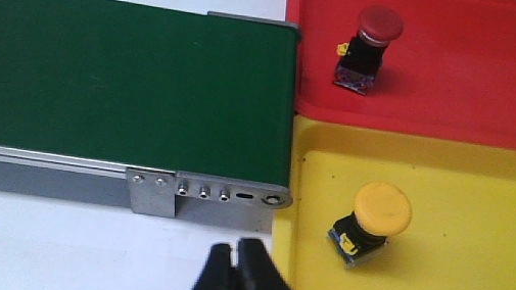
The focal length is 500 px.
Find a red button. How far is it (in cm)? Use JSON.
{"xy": [382, 22], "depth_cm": 41.3}
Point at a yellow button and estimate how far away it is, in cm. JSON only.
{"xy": [382, 208], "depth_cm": 32.8}
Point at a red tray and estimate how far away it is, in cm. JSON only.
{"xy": [473, 68], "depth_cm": 50.1}
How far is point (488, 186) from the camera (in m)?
0.429
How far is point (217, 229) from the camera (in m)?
0.392
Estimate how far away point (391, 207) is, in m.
0.329
